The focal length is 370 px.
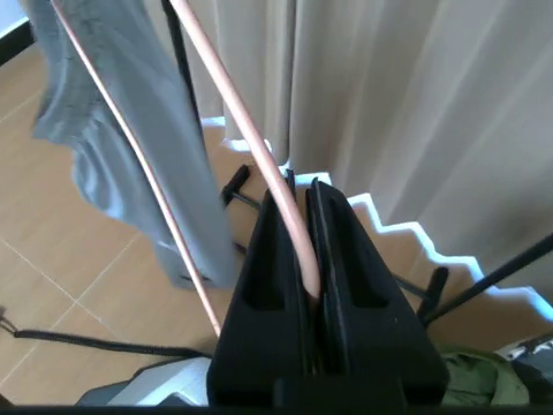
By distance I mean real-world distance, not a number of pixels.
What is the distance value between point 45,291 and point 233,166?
27.23 inches

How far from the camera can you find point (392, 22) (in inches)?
26.90

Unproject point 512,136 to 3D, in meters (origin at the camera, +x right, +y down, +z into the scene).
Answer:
(0.477, -0.143, 0.752)

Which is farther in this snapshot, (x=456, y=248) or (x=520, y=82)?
(x=456, y=248)

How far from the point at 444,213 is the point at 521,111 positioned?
42.5 centimetres

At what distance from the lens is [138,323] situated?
105.2 cm

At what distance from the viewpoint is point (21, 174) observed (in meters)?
1.264

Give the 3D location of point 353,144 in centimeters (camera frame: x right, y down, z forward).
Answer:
(21.2, -17.3, 103.0)

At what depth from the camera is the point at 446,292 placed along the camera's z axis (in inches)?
44.36

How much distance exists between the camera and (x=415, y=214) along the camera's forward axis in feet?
3.760

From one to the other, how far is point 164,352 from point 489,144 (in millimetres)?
950

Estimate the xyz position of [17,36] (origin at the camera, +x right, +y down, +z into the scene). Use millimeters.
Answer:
(-1083, -718, 1556)

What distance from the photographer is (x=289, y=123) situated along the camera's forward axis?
1101 mm

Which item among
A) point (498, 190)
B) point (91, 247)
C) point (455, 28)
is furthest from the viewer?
point (91, 247)

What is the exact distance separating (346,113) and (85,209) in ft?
2.879

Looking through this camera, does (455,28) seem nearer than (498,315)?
Yes

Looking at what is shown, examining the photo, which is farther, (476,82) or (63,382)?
(63,382)

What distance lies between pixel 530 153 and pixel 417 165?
0.843 feet

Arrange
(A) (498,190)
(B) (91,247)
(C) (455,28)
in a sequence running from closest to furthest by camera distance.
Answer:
(C) (455,28) < (A) (498,190) < (B) (91,247)

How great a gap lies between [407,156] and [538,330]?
671 mm

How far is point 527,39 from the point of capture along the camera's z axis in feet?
1.958

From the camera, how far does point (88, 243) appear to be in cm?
115.7

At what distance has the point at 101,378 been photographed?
0.985 meters
